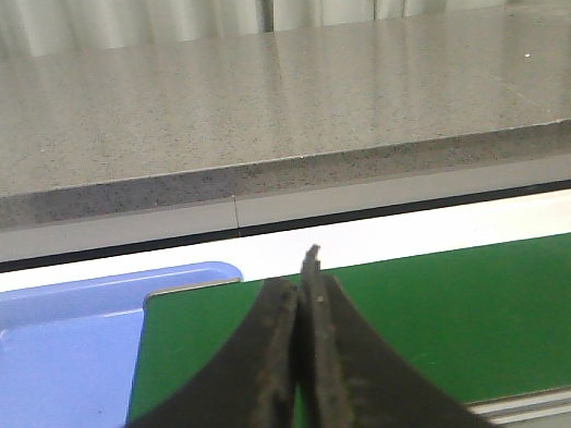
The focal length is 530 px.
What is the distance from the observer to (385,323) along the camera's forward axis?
0.388 metres

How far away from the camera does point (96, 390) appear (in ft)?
1.472

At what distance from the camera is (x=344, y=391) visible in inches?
2.89

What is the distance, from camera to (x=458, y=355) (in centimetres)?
35.6

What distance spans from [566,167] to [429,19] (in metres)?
0.577

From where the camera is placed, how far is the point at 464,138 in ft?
1.940

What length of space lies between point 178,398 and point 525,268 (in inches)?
15.78

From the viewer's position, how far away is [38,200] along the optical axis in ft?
1.870

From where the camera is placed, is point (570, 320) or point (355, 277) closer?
point (570, 320)

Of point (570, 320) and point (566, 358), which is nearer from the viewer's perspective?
point (566, 358)

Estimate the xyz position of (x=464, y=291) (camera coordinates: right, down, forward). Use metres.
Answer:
(0.136, 0.058, 0.406)

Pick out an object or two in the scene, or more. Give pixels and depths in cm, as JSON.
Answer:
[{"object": "blue tray", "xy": [36, 376], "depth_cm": 47.0}, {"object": "green belt", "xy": [494, 301], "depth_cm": 39.5}]

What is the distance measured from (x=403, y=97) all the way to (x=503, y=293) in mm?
376

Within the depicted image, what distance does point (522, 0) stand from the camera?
1154 millimetres

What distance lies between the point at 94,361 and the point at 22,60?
84.6 centimetres

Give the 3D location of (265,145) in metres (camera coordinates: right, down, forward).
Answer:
(-0.023, -0.080, 0.616)

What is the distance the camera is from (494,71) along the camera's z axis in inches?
30.01

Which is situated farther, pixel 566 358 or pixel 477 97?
pixel 477 97
